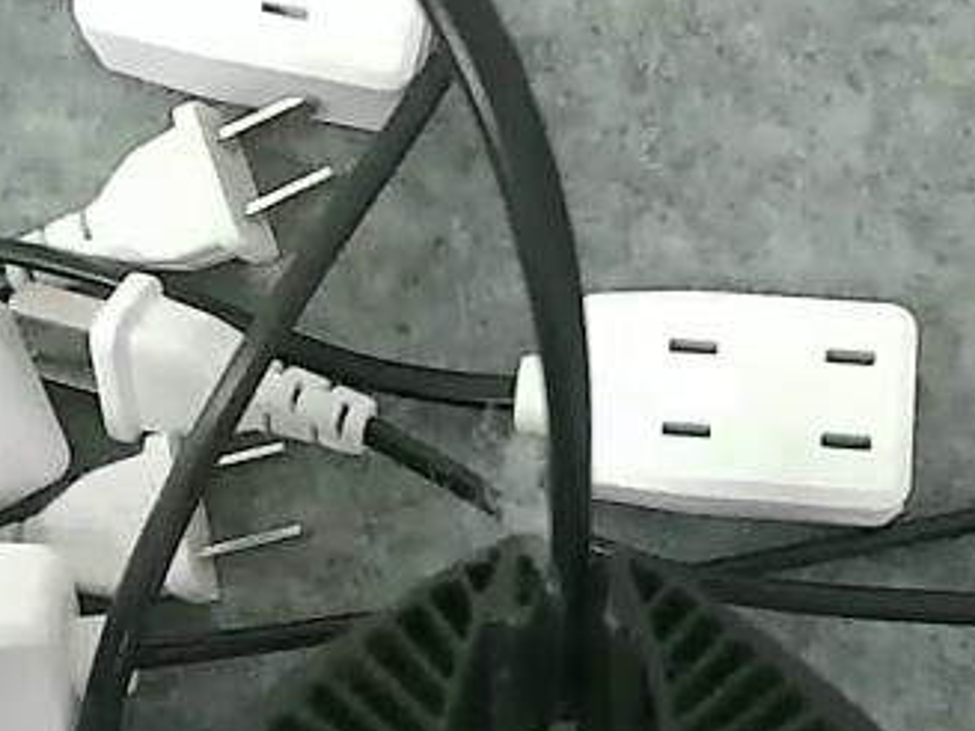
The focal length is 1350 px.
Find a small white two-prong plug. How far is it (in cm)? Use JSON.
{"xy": [179, 206], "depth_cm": 19.6}
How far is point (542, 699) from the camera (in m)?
0.121
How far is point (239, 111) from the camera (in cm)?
21.3
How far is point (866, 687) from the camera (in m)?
0.197
